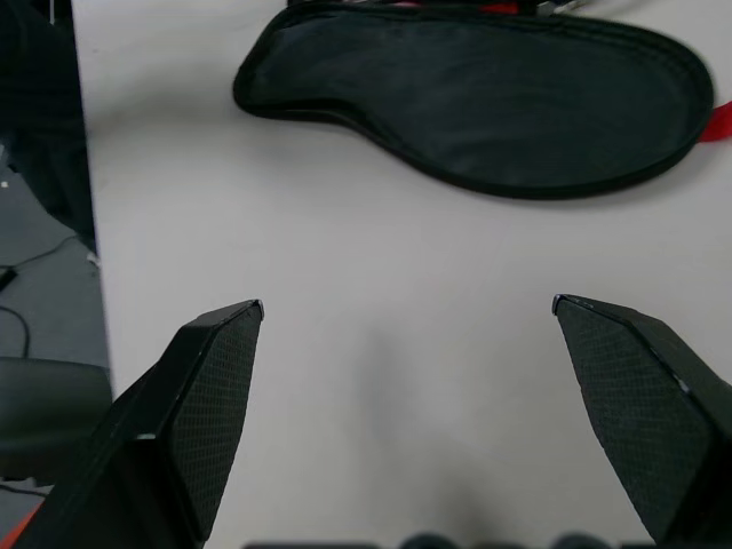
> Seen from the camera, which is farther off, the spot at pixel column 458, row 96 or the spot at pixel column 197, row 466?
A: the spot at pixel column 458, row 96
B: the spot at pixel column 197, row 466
A
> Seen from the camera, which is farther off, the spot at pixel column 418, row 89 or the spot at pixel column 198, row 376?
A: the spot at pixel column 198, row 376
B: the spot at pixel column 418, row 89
B
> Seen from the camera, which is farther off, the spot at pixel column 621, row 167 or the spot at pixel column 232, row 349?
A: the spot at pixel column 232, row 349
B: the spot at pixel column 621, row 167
B
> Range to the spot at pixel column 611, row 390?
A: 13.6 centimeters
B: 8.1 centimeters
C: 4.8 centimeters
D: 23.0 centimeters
B
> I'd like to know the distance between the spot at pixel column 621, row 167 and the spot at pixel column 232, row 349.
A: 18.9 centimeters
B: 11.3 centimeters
A
